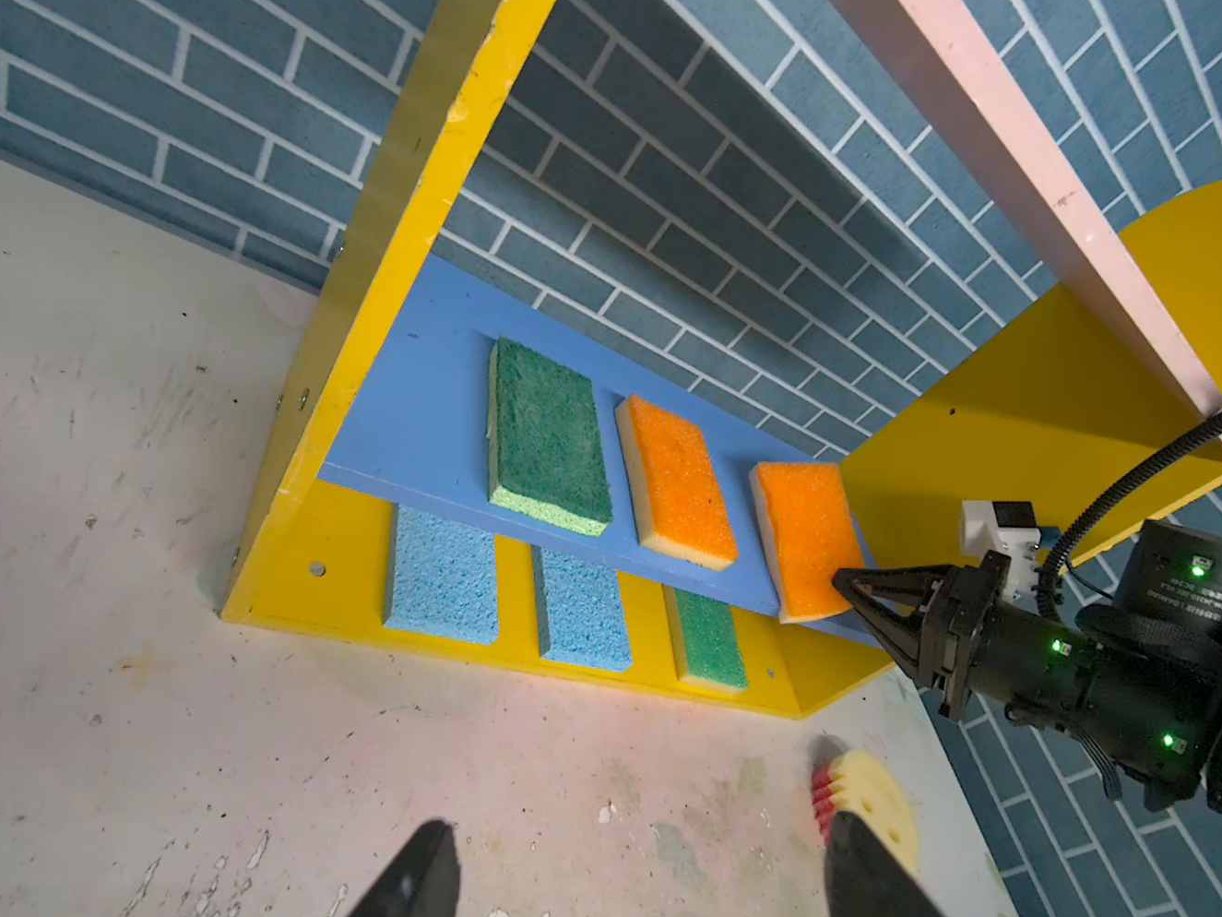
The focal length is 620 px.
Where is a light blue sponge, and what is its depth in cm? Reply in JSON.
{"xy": [446, 567], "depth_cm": 43.6}
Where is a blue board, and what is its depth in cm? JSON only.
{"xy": [409, 448], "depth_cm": 31.6}
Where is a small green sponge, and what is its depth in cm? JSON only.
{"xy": [544, 441], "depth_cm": 35.6}
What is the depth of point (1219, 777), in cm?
29.1
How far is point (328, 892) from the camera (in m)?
0.31
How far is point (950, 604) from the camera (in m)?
0.36
